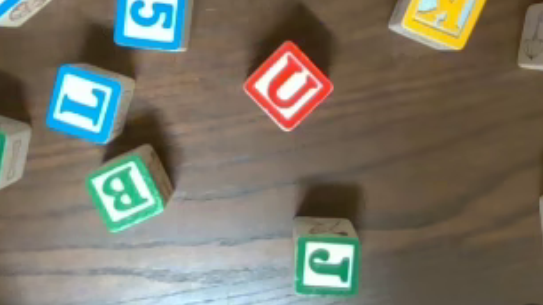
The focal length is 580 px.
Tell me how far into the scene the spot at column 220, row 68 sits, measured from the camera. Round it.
29 cm
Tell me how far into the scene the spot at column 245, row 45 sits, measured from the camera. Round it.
29 cm
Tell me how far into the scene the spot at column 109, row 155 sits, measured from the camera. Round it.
30 cm
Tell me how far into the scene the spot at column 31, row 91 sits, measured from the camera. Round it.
29 cm
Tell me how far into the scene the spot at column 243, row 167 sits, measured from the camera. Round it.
30 cm
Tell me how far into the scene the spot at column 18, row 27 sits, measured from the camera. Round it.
28 cm
